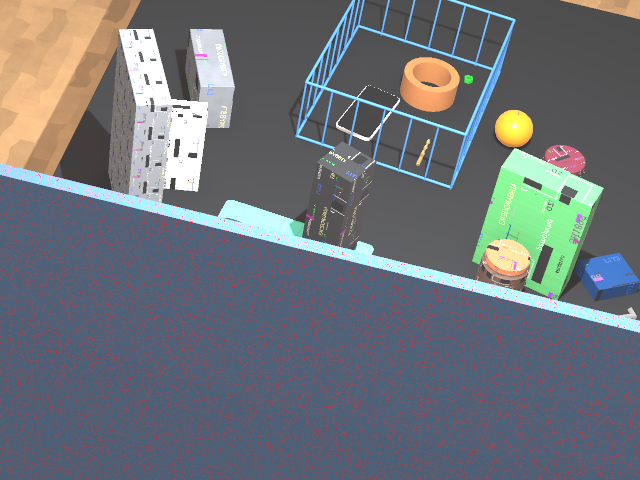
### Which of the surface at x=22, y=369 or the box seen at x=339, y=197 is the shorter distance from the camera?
The surface at x=22, y=369

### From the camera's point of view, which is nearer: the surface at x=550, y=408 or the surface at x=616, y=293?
The surface at x=550, y=408

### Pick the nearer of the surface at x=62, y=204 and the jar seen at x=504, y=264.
The surface at x=62, y=204

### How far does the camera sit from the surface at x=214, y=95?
275 centimetres

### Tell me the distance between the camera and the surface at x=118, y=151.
255 centimetres

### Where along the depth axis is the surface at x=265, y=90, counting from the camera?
291 centimetres

